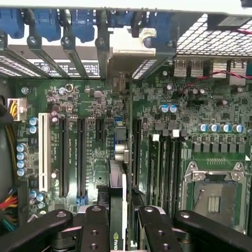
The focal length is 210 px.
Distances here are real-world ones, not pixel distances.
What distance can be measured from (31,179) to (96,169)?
0.244ft

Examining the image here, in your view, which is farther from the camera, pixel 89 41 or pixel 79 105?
pixel 79 105

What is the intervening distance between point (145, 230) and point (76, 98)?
6.82 inches

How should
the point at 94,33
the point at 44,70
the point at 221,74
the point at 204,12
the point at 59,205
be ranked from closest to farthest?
1. the point at 204,12
2. the point at 94,33
3. the point at 44,70
4. the point at 221,74
5. the point at 59,205

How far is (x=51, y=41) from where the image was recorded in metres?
0.117

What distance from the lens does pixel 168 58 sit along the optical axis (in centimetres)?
13.7

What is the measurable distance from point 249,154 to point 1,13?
10.79 inches

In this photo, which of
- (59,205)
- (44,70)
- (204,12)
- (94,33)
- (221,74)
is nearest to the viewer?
(204,12)

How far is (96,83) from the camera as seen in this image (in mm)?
231

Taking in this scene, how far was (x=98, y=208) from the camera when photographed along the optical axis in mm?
107

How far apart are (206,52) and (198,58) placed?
0.056 ft

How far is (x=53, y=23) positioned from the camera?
107 millimetres

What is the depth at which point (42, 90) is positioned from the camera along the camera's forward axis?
22.5 centimetres

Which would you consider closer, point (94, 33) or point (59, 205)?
point (94, 33)

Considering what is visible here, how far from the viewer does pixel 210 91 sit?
24.3 cm

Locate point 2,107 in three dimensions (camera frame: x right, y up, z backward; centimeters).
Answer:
(-11.8, 1.7, -18.7)

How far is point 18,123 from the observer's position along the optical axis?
0.733 feet

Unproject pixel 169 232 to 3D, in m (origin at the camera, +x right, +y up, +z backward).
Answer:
(0.018, -0.043, -0.084)

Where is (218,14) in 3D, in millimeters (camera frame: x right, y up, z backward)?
(42, 51, -98)

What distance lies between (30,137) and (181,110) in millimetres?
173

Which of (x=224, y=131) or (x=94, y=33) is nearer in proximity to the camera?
(x=94, y=33)

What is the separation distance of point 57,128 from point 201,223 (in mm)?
178

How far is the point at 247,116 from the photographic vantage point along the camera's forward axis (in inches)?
9.83
